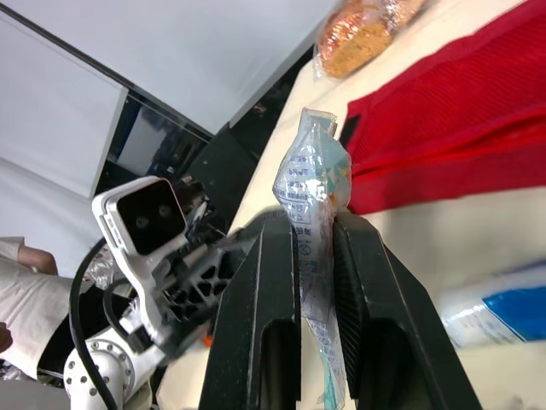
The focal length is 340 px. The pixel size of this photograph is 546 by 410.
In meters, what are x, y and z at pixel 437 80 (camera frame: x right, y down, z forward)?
(0.167, -0.128, 0.338)

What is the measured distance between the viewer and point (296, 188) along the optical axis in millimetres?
85

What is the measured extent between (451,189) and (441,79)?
138 millimetres

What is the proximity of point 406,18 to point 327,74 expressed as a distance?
0.150 m

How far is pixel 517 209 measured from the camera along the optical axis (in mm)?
212

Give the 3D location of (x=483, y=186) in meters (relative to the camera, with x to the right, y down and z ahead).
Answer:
(0.152, -0.014, 0.239)

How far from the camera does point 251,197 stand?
0.691 m

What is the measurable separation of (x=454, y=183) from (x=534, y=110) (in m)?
0.069

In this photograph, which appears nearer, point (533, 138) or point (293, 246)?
point (293, 246)

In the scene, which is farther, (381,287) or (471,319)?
(471,319)

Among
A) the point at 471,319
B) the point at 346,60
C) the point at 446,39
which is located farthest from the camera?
the point at 346,60

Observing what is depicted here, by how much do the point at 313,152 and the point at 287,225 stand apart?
0.020 metres

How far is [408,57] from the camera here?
434mm

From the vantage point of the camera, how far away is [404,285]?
6.4cm

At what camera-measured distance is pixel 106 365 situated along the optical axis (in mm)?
254

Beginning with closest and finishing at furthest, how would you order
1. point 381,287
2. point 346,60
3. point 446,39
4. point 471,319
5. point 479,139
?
1. point 381,287
2. point 471,319
3. point 479,139
4. point 446,39
5. point 346,60

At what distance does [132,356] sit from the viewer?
0.255m

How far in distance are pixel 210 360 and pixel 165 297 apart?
18.3 cm

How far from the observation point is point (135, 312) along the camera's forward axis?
251 mm

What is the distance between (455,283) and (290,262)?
19.7 cm

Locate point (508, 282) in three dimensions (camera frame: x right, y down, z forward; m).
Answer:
(0.120, 0.039, 0.168)

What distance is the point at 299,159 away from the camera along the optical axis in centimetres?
8.6

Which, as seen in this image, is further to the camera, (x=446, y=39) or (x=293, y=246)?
(x=446, y=39)
